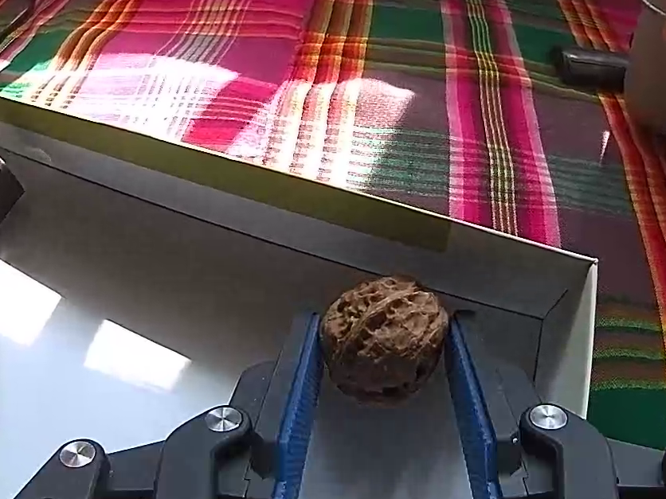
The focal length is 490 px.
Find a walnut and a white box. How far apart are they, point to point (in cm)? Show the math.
Walnut: at (385, 333), depth ≈ 10.5 cm
White box: at (577, 306), depth ≈ 11.2 cm
Offset across the image ≈ 4.8 cm
Depth offset = 11.2 - 10.5 = 0.7 cm
Straight-line distance = sqrt(offset across the image^2 + depth offset^2) = sqrt(4.8^2 + 0.7^2) = 4.9 cm
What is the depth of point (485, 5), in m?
0.256
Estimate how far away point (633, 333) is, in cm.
14.1
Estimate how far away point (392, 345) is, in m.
0.104
